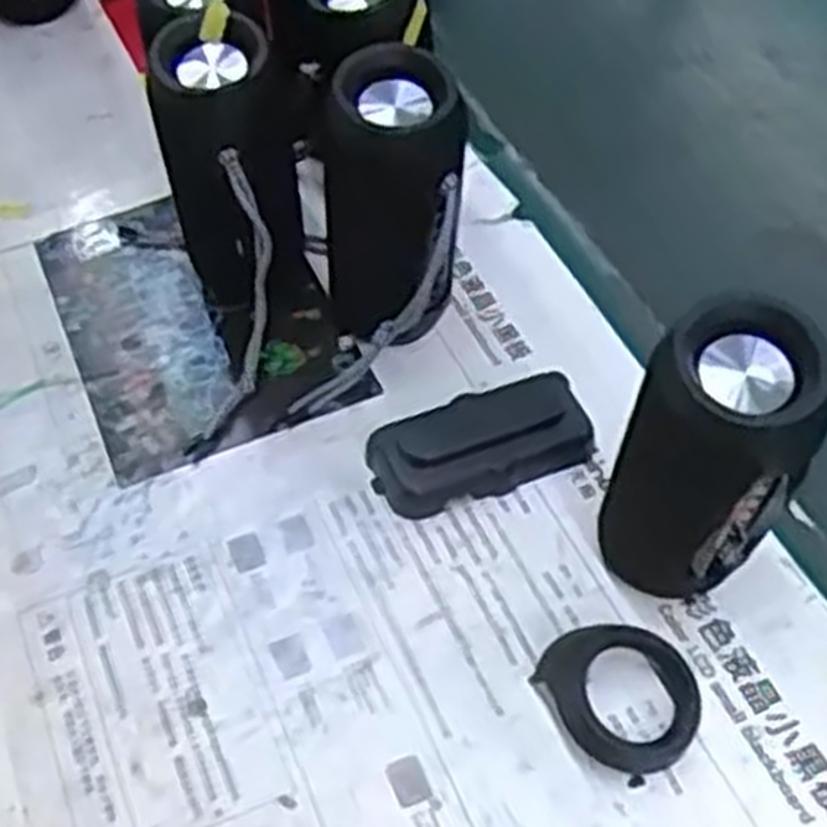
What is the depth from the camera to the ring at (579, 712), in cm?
48.0
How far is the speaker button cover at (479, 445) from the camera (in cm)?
56.1
